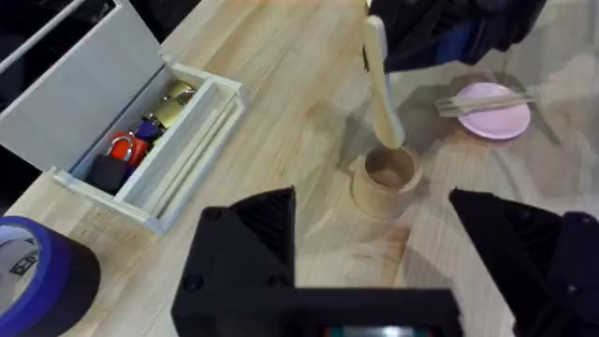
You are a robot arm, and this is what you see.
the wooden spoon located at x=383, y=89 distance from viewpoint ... 225 mm.
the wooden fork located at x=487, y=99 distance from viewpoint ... 383 mm.
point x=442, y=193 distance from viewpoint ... 349 mm.
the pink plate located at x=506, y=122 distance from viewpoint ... 378 mm.
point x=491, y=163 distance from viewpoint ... 361 mm.
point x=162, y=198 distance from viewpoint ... 357 mm.
